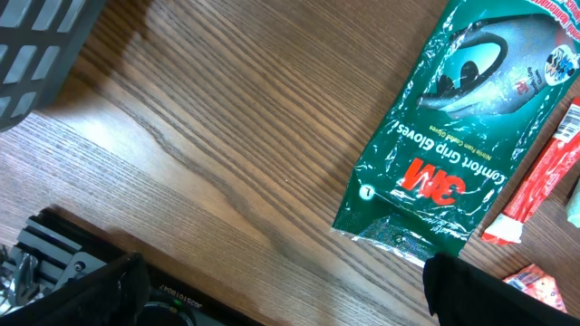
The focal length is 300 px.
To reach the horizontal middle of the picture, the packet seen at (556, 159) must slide left.
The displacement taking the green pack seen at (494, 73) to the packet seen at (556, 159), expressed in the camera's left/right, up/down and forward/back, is 8.2 centimeters right, 6.9 centimeters down and 3.4 centimeters forward.
